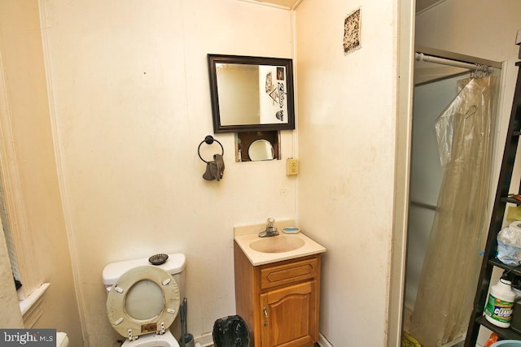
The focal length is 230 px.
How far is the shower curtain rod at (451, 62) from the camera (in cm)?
115.0
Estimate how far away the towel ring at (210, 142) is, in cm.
154.4
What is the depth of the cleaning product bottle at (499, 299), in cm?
108.6
